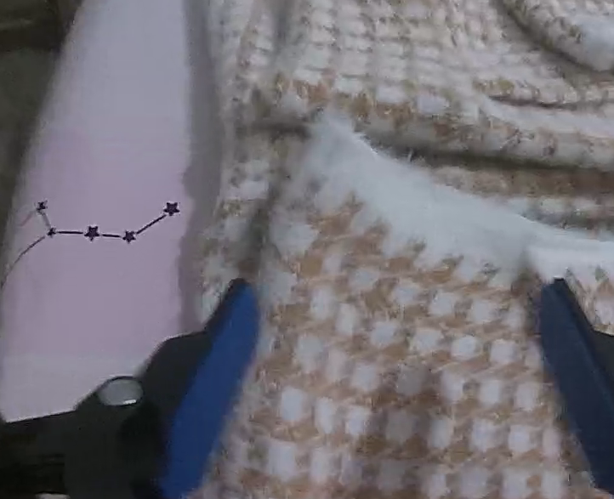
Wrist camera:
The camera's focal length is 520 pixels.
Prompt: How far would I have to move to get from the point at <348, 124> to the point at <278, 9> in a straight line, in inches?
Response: About 3.2 in

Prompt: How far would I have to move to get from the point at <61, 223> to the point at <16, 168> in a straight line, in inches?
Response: About 27.8 in

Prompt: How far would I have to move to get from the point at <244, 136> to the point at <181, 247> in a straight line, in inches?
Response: About 1.7 in

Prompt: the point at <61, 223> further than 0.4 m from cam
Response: No

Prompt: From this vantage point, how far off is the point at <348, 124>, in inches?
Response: About 6.0 in

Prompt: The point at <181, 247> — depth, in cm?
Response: About 17.2 cm

